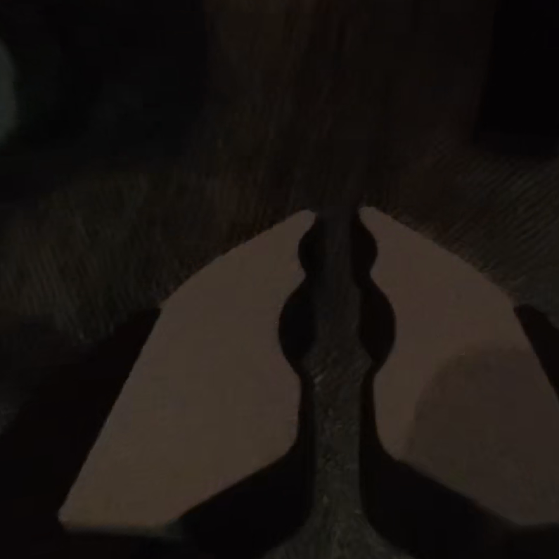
- Can you estimate how far pixel (170, 498) is from pixel (369, 5) (centimetres)? Tell me briefly.
- distance from pixel (369, 5) to pixel (170, 498) is roughly 52.8 cm
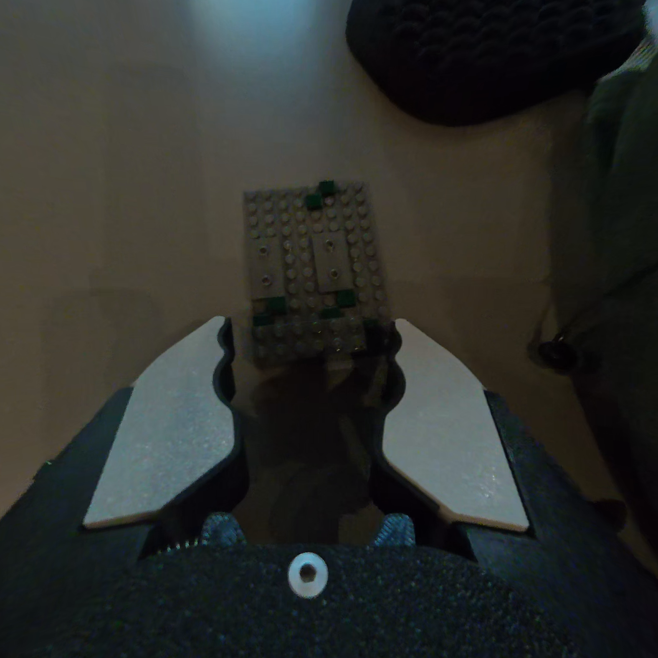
- Can you estimate how far pixel (56, 162) is from pixel (171, 95) (centimetres)? Tell me briefly.
- distance from pixel (171, 95) to pixel (56, 162) is roughly 7.7 cm
